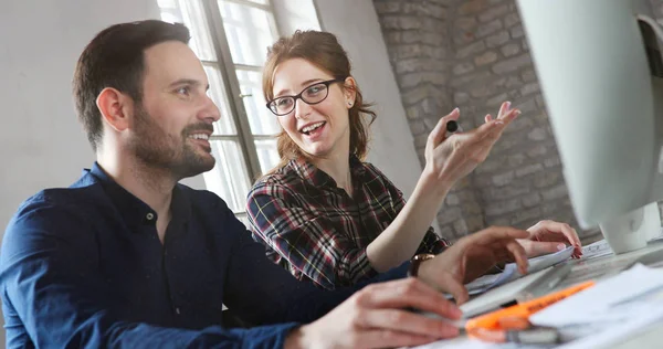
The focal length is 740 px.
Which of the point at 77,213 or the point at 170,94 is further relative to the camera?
the point at 170,94

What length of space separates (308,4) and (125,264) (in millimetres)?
2576

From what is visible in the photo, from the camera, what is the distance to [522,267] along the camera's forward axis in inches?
35.0

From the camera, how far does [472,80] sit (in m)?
4.57

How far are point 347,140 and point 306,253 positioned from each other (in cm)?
50

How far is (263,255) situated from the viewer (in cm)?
124

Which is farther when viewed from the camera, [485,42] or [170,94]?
[485,42]

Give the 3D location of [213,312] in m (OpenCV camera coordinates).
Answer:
(-0.18, 0.21, 1.15)

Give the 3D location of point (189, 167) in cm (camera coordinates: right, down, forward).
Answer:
(-23, -1, 120)

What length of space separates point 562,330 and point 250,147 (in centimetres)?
239

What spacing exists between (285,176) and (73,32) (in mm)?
725

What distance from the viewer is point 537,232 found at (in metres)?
1.32

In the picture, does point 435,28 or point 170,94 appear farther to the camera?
point 435,28

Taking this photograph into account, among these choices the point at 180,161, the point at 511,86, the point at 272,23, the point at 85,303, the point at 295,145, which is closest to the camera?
the point at 85,303

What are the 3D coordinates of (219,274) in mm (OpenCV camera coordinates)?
(-179, 160, 1186)

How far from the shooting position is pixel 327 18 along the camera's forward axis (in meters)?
3.56

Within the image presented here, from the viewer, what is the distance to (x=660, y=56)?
0.71 metres

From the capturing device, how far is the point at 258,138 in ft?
9.49

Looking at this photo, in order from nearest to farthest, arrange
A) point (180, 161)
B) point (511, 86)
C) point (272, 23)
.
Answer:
point (180, 161) < point (272, 23) < point (511, 86)

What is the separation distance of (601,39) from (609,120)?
72mm

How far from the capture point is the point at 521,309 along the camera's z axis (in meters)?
0.54

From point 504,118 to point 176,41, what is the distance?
0.62 meters

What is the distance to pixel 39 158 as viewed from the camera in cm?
164
